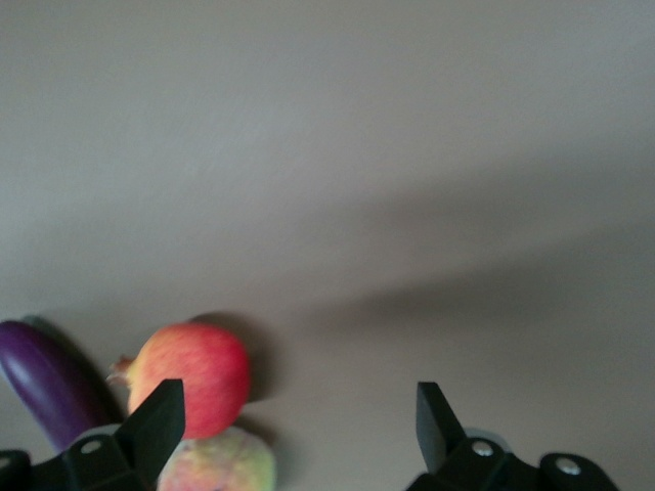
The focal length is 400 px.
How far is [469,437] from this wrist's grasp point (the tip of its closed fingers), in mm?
71

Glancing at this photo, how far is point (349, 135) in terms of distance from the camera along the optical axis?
0.857 feet

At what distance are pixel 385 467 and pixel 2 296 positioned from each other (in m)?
0.330

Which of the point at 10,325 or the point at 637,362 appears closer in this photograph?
the point at 637,362

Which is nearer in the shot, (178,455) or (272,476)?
(178,455)

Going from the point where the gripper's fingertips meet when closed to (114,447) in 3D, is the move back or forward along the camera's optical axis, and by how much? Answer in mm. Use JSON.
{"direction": "back", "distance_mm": 57}

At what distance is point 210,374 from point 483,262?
0.623 ft

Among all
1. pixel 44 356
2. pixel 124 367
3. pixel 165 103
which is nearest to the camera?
pixel 124 367

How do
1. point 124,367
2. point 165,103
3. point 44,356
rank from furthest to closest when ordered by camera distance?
1. point 44,356
2. point 165,103
3. point 124,367

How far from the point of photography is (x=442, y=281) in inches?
10.71

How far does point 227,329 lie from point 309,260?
83mm

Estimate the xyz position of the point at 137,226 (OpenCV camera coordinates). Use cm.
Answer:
(-14.1, -1.5, 28.9)

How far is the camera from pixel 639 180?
24.7cm

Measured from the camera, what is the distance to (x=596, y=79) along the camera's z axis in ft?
0.786

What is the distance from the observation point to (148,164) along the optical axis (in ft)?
0.918

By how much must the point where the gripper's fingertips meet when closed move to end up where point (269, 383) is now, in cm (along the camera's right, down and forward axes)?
(-3.5, 4.4, 13.7)

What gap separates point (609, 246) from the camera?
25.6 cm

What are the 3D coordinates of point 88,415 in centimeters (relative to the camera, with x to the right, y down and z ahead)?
(-18.2, 12.7, 29.6)

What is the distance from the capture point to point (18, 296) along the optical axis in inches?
12.24

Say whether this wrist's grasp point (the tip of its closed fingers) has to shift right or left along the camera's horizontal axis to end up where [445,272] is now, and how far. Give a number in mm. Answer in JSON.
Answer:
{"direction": "right", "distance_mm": 90}

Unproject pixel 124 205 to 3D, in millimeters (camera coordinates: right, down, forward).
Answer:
(-150, -31, 288)

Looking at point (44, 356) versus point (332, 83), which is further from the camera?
point (44, 356)

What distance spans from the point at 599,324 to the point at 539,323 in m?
0.039

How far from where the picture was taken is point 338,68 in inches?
10.01

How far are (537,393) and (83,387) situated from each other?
33.8cm

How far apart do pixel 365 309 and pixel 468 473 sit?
0.613ft

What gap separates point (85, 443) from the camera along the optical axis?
0.346 feet
